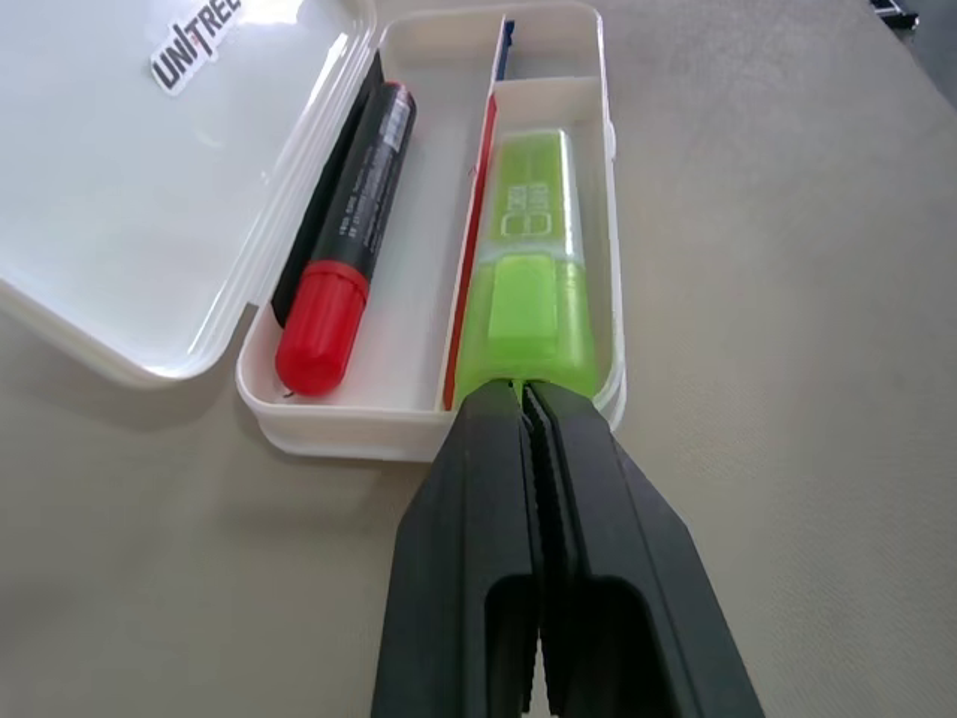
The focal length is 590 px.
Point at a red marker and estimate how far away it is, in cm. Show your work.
Location: (323, 320)
Edge pixels: (320, 230), (377, 247)
Size in pixels = √((377 - 320)² + (247 - 230)²) = 59 px
Real size ≈ 1.5 cm
Distance from the camera = focal length · real size / size in pixels = 590 · 1.5 / 59 = 15.0 cm
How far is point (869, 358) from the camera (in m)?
0.14
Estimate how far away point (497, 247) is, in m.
0.14
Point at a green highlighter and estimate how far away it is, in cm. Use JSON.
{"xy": [527, 328], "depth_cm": 11.3}
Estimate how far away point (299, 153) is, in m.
0.18
